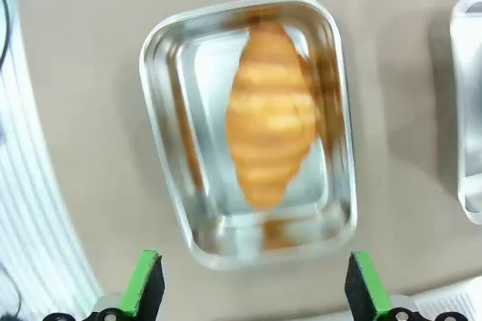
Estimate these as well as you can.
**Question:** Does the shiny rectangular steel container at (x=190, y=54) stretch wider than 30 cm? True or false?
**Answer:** false

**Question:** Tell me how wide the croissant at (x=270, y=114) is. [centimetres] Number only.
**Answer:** 6.5

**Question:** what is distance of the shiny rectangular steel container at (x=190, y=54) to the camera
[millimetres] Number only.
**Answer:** 242

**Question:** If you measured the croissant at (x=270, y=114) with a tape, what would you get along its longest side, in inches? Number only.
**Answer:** 5.6

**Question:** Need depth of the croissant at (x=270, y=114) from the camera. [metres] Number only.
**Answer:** 0.217

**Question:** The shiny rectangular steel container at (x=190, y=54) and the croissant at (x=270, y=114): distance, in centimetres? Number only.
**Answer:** 8.3

